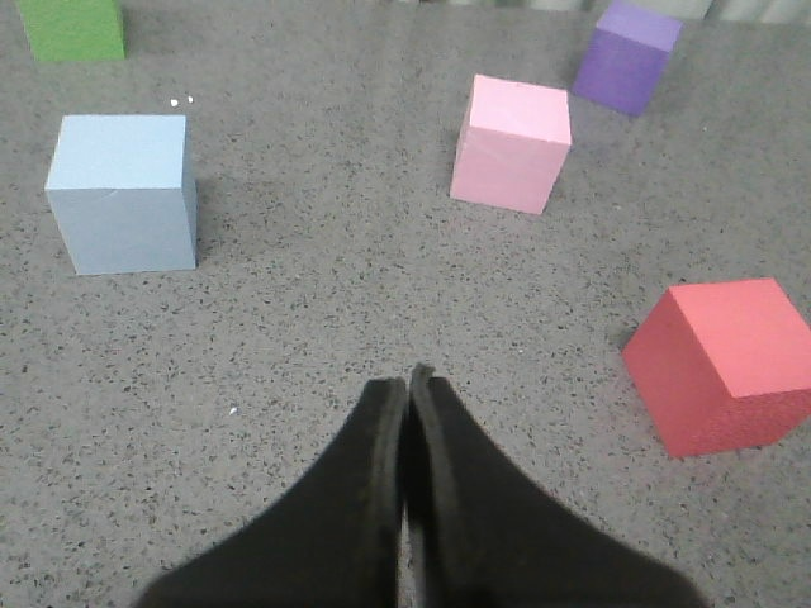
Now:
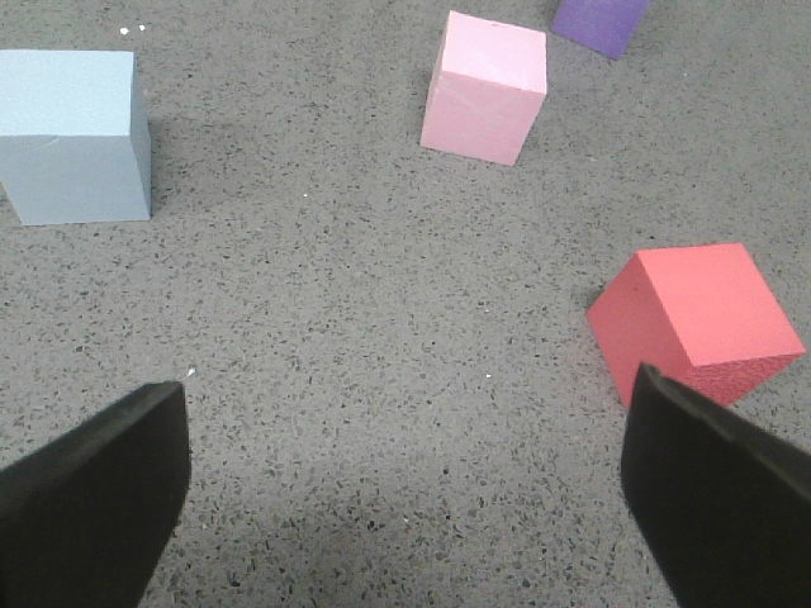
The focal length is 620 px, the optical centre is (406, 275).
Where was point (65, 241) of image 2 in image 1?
[116, 289]
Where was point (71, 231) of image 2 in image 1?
[122, 280]
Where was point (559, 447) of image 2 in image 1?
[600, 486]
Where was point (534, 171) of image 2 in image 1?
[561, 219]
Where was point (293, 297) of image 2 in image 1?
[330, 339]
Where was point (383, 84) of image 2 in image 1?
[413, 143]
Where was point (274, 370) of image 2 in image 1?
[312, 409]
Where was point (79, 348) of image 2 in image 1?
[127, 389]
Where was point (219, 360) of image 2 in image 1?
[260, 399]
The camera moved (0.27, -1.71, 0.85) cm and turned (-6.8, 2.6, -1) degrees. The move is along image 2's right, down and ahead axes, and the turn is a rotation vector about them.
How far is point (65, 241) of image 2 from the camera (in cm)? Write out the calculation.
Match in image 1: (116, 289)
Lens distortion: small
With the camera's turn undone = (116, 289) rotated by (6.8, -2.6, 1) degrees = (80, 209)
Shift in y = 209 - 241 = -32 px
Pixels from centre = 209 - 275 = -66 px
Depth = (focal length · move down - pixels from centre · move ahead) / shift = (620 · (-1.71) - (-66) · 0.85) / (-32) = (-1060.2 - (-56.1)) / (-32) = -1004.1 / (-32) = 31.4 cm
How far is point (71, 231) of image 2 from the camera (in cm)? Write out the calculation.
Match in image 1: (122, 280)
Lens distortion: small
With the camera's turn undone = (122, 280) rotated by (6.8, -2.6, 1) degrees = (86, 200)
Shift in y = 200 - 231 = -31 px
Pixels from centre = 200 - 275 = -75 px
Depth = (focal length · move down - pixels from centre · move ahead) / shift = (620 · (-1.71) - (-75) · 0.85) / (-31) = (-1060.2 - (-63.75)) / (-31) = -996.45 / (-31) = 32.1 cm
